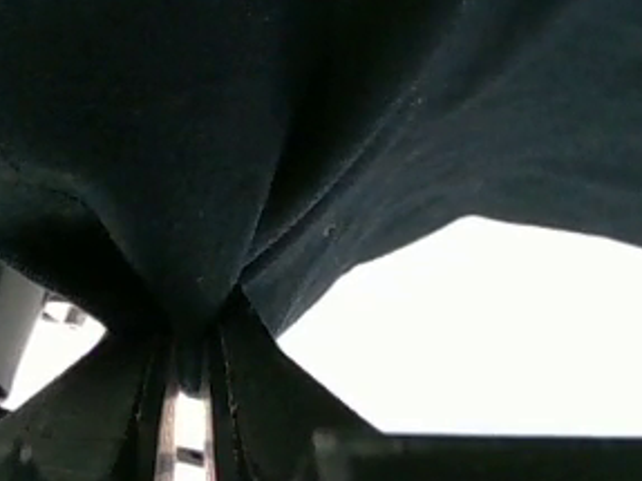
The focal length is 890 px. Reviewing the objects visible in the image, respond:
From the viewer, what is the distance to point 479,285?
0.923 feet

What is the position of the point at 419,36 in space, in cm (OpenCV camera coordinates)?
(1.5, -3.2, 14.1)

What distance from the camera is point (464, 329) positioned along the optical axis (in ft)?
1.032

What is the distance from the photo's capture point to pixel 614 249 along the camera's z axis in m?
0.245

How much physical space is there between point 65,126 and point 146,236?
0.70 inches

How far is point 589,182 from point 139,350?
0.467 ft

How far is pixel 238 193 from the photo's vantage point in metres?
0.115

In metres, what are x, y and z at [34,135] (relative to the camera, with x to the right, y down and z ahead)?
(-0.032, -0.012, 0.095)

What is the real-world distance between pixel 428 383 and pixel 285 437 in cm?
29.8

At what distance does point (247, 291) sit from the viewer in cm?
13.9

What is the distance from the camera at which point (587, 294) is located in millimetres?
272

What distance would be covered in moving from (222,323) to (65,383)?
2.8 centimetres

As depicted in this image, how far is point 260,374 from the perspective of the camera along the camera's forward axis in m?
0.097

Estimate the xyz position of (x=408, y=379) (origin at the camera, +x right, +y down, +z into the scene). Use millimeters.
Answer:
(34, 55, 371)

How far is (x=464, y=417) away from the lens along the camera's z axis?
397mm

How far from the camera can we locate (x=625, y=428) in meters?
0.363
